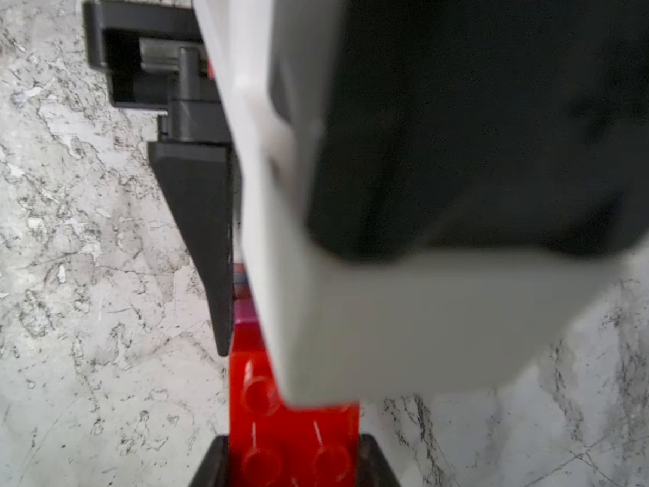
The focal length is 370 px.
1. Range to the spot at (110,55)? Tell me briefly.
9.1 centimeters from the camera.
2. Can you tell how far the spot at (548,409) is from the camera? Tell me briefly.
24.6 centimeters or so.
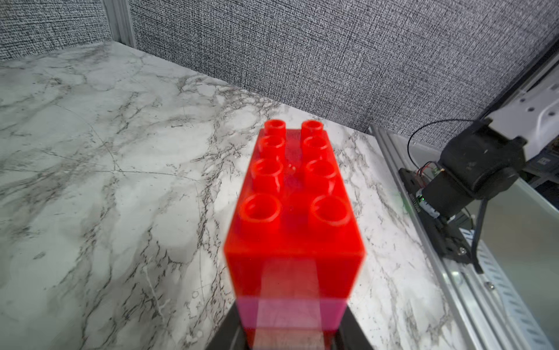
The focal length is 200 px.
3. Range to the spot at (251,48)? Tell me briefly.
50.5 centimeters from the camera.
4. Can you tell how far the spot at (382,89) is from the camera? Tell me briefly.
53.8 centimeters or so.
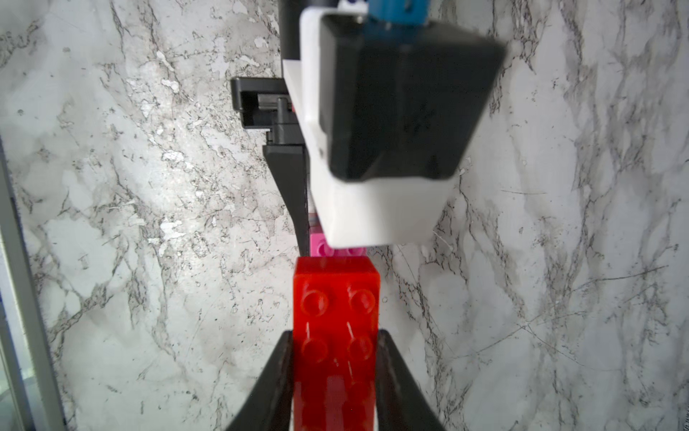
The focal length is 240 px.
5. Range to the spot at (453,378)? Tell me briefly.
25.5 centimeters from the camera.
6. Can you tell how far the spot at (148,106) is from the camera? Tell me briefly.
17.7 centimeters or so.
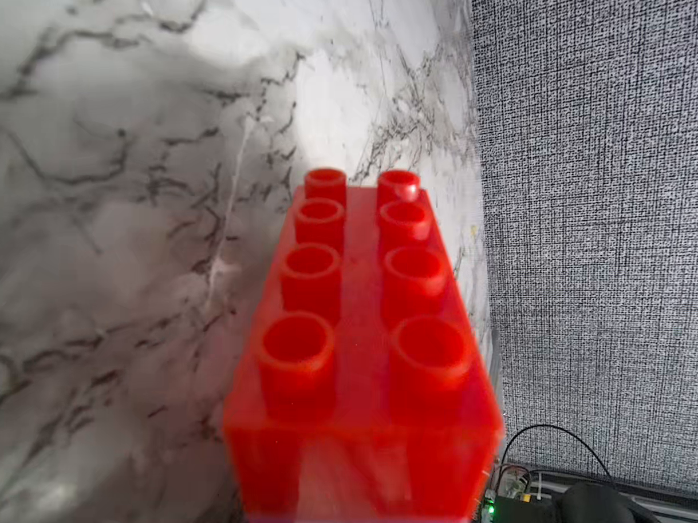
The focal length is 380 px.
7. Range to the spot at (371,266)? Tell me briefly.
7.6 centimeters from the camera.
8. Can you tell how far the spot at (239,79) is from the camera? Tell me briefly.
8.7 centimeters or so.
